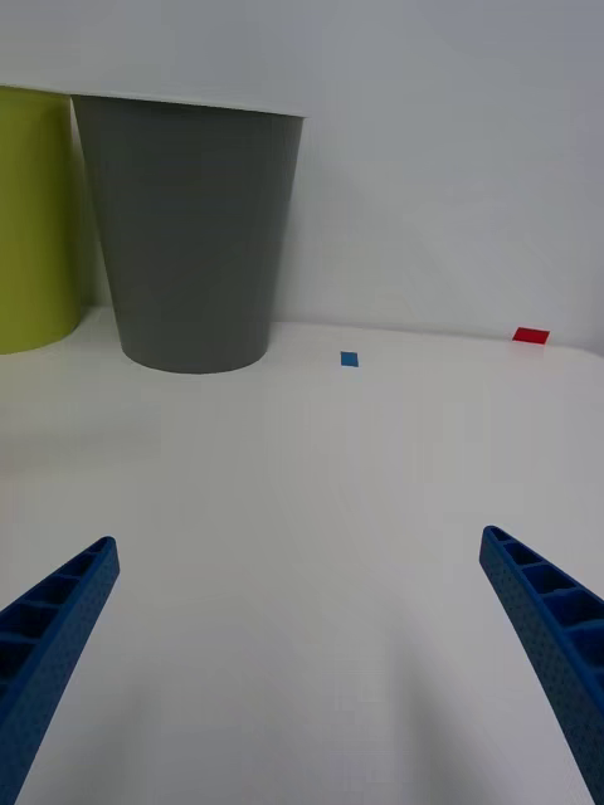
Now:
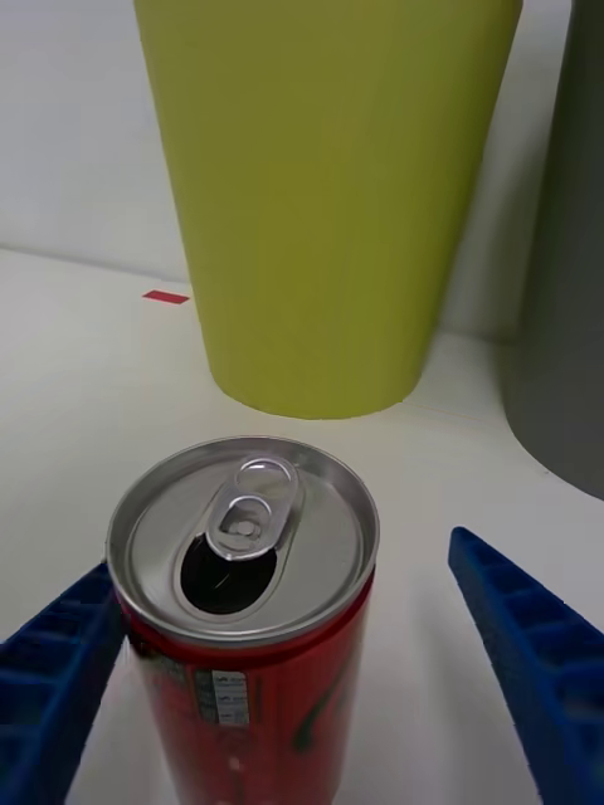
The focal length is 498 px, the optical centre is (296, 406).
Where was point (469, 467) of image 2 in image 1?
[86, 367]
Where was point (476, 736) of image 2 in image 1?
[46, 448]
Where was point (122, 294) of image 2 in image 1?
out of view
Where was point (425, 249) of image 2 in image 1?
[38, 245]
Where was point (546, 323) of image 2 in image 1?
[108, 281]
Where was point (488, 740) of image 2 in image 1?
[51, 448]
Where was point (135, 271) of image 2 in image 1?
out of view
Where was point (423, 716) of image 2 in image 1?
[21, 447]
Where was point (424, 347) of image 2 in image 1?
[66, 309]
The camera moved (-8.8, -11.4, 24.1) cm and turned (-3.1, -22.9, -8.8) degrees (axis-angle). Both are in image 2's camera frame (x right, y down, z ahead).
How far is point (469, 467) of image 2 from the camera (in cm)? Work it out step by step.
Same point in image 1: (86, 367)
Lens distortion: small
Corrected for the turn = (86, 367) rotated by (3.1, 22.9, 8.8) degrees = (305, 329)
Shift in x = 305 - 469 = -164 px
Pixels from centre = 305 - 296 = 9 px
Depth = (focal length * move right - pixels from centre * move ahead) / shift = (498 * (-8.8) - 9 * 24.1) / (-164) = (-4382.4 - 216.9) / (-164) = -4599.3 / (-164) = 28.0 cm
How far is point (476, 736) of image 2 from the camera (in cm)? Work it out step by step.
Same point in image 1: (46, 448)
Lens distortion: too large to triangulate
Depth ≈ 15.9 cm
